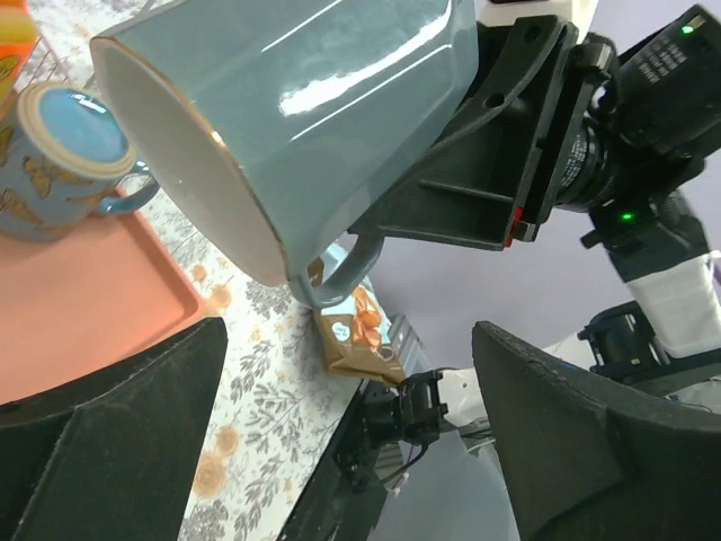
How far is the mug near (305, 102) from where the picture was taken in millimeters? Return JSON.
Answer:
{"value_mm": 108}
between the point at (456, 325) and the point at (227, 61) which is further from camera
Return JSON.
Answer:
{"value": "point at (456, 325)"}
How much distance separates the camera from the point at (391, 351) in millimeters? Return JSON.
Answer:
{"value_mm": 707}
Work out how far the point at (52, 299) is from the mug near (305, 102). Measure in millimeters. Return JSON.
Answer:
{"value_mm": 365}
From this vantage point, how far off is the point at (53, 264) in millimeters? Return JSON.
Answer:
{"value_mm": 384}
